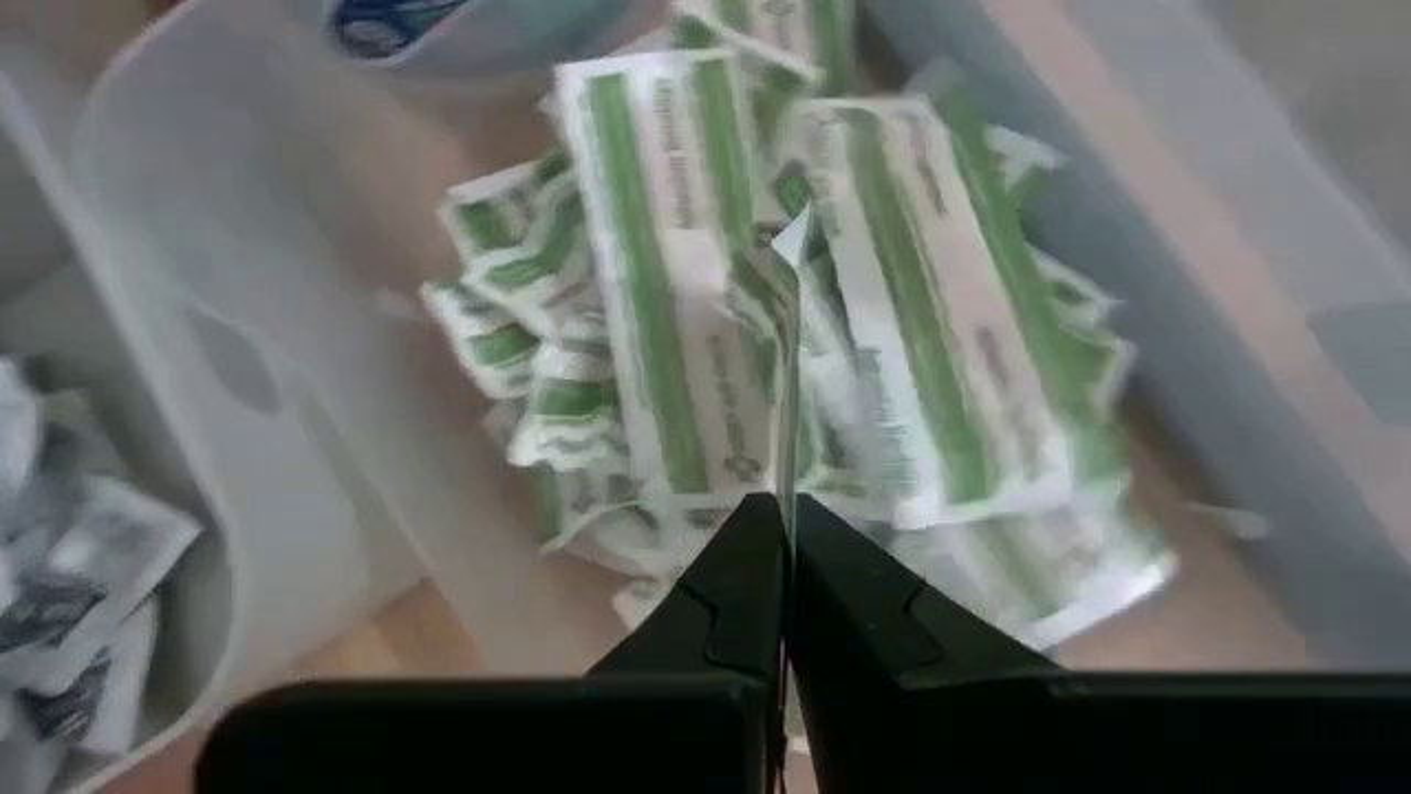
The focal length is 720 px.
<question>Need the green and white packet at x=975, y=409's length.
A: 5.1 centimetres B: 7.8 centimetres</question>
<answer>B: 7.8 centimetres</answer>
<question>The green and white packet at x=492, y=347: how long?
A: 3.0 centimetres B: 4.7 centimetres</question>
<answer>A: 3.0 centimetres</answer>
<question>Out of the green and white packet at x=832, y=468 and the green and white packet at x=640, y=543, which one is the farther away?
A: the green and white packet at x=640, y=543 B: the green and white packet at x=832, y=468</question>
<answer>A: the green and white packet at x=640, y=543</answer>
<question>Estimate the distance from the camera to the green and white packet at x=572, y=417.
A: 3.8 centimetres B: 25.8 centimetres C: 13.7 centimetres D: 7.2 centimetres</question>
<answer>C: 13.7 centimetres</answer>
